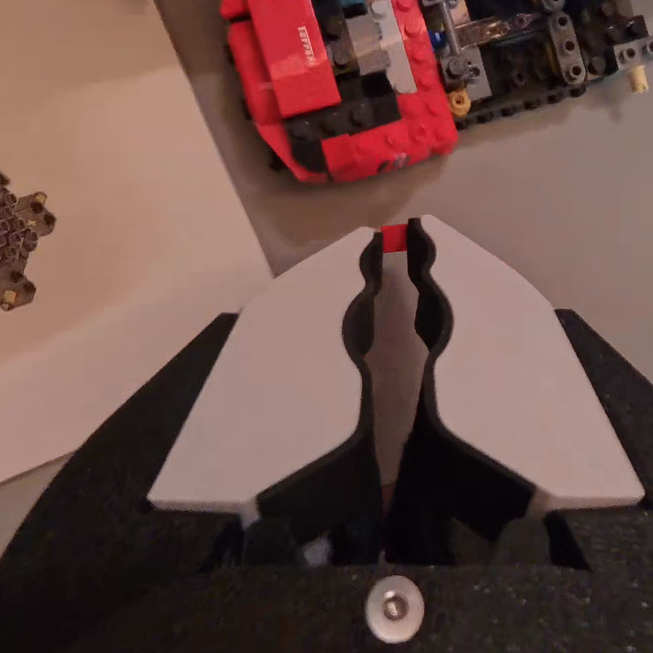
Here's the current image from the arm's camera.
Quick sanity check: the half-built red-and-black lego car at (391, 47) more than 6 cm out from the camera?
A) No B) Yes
B
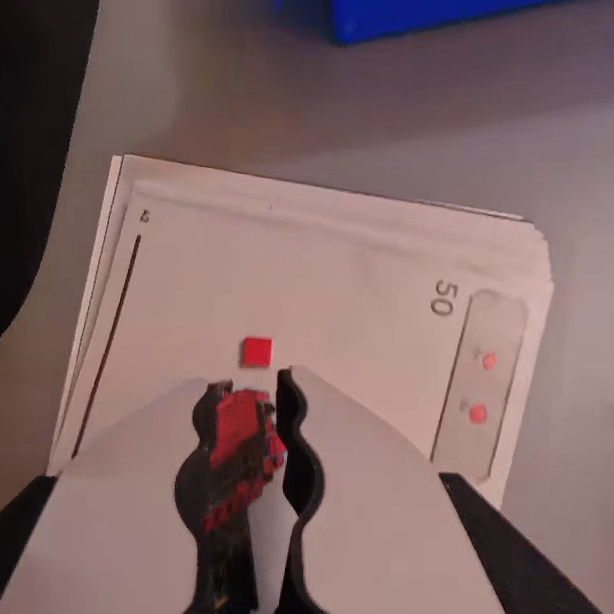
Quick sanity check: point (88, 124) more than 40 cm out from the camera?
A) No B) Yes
A
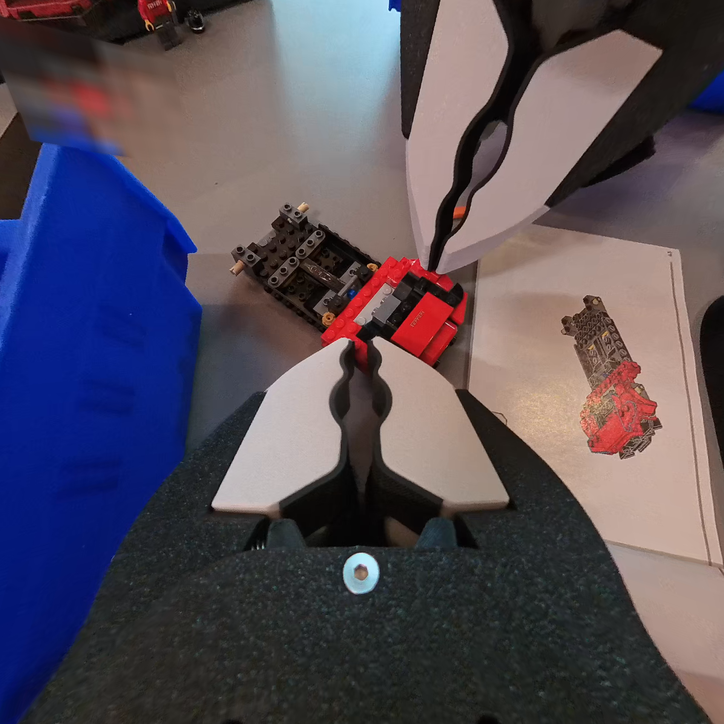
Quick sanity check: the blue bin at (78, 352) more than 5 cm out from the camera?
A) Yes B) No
A
